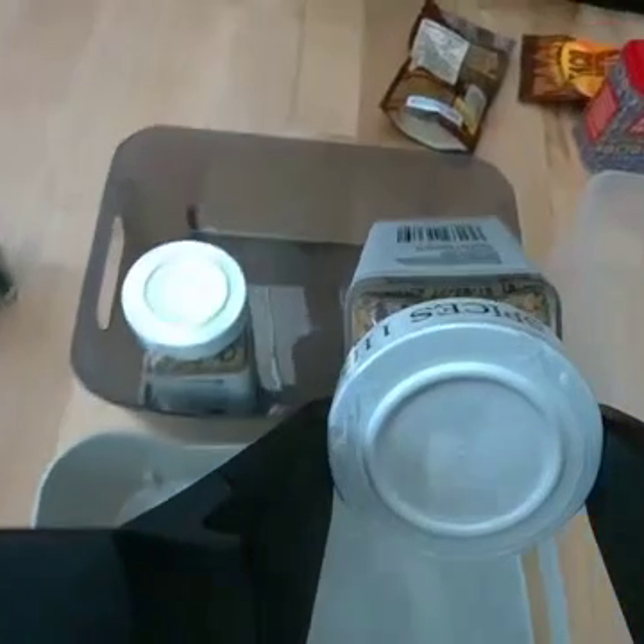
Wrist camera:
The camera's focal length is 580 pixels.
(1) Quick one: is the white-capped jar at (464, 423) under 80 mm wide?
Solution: Yes
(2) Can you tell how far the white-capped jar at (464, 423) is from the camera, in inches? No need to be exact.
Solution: 4 in
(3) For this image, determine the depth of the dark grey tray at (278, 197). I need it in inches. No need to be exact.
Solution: 15 in
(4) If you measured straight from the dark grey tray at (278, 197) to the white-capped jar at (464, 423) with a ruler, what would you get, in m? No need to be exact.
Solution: 0.31 m
